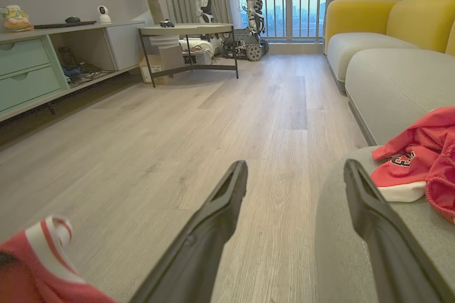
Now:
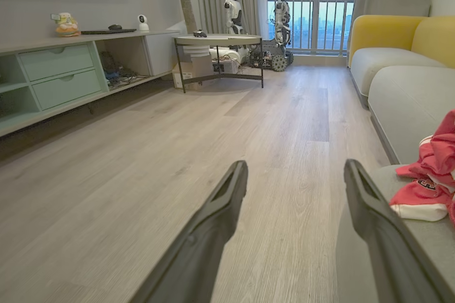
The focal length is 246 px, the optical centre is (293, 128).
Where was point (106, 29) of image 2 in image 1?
[63, 22]
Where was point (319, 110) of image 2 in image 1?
[297, 98]
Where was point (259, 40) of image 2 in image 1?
[231, 27]
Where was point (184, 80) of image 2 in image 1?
[152, 74]
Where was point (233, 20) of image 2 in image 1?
[203, 8]
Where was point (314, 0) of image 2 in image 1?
out of view
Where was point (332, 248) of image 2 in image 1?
[313, 237]
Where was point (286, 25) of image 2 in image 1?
[259, 12]
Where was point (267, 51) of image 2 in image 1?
[241, 40]
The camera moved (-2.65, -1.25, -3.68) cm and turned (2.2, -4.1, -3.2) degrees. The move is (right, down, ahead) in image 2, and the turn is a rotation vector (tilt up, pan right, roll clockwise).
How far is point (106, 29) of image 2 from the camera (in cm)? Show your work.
Match in image 1: (63, 22)
Lens distortion: too large to triangulate
Depth ≈ 196.4 cm
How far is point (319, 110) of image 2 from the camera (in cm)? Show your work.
Match in image 1: (297, 98)
Lens distortion: small
Corrected for the turn = (297, 98) rotated by (-2.2, 4.1, 3.2) degrees = (316, 108)
Shift in x = 316 - 319 = -3 px, too small to triangulate
Depth ≈ 181.6 cm
